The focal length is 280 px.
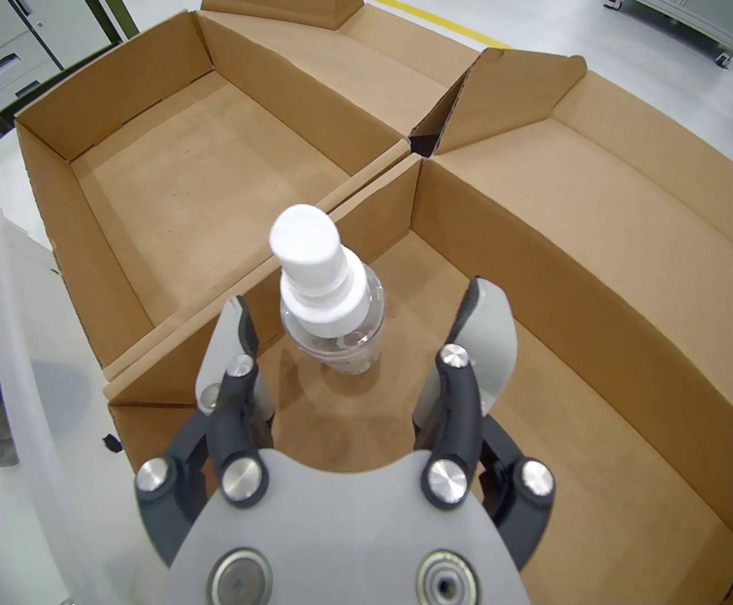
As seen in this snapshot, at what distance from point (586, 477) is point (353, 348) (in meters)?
0.173

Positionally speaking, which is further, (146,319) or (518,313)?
(146,319)

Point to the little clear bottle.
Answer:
[328,298]

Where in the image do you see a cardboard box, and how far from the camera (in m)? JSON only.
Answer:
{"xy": [571, 240], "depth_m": 0.137}

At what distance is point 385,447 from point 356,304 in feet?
0.415

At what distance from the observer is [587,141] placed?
9.49 inches

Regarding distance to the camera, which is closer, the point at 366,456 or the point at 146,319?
the point at 366,456

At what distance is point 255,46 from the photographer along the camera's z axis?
228 mm

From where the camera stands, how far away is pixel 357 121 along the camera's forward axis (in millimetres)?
192

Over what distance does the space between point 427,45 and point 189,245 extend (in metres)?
0.381

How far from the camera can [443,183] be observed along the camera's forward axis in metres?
0.164

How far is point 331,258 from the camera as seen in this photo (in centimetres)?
6.0

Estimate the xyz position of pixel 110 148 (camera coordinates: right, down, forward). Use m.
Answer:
(-0.272, -0.161, 0.290)

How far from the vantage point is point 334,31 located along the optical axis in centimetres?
37.0

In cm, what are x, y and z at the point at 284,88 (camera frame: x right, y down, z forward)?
(-6.3, -18.2, 23.7)

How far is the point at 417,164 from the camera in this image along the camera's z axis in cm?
16.1

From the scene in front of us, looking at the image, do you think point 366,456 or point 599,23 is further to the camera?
point 599,23

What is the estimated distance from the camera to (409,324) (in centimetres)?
19.2

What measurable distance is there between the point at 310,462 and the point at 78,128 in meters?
0.407
